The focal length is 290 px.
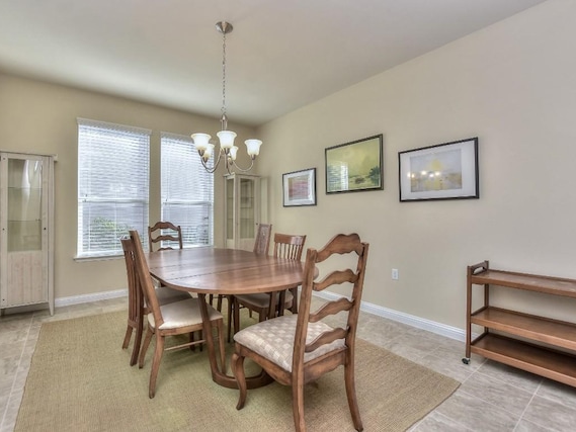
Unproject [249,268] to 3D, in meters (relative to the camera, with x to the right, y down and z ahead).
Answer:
(-0.28, 0.38, 2.12)

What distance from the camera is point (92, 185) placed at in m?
3.64

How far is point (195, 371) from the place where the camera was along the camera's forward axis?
80.6 inches

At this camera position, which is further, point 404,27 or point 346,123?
point 346,123

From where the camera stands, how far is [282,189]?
4.61 m

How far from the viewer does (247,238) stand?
477 centimetres

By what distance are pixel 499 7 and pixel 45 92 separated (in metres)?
4.61

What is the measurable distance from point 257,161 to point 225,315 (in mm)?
2853

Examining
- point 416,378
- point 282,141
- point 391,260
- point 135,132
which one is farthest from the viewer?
point 282,141

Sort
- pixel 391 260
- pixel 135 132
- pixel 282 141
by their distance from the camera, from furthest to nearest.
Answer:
pixel 282 141 → pixel 135 132 → pixel 391 260

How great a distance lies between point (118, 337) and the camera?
2573 millimetres

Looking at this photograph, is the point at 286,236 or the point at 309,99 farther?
the point at 309,99

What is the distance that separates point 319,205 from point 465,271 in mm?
1901

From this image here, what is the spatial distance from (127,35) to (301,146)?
8.12 feet

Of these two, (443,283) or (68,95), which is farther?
(68,95)

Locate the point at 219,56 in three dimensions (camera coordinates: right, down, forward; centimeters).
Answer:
(-68, -158, 285)

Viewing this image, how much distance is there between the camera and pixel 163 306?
2100mm

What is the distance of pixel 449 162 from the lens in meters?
2.73

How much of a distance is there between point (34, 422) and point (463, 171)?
11.4 feet

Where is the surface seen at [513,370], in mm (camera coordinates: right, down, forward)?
(1616, 1112, 2155)

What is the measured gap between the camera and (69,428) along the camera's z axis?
148 cm

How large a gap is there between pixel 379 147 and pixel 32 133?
4001 mm

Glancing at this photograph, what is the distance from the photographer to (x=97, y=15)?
2218 millimetres
